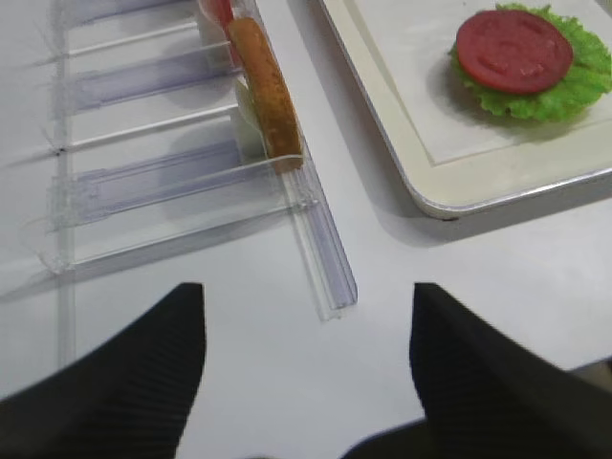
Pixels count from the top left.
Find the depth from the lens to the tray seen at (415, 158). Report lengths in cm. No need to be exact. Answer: 34
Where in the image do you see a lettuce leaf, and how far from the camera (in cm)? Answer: (564, 91), 34 centimetres
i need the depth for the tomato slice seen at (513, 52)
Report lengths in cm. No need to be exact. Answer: 35
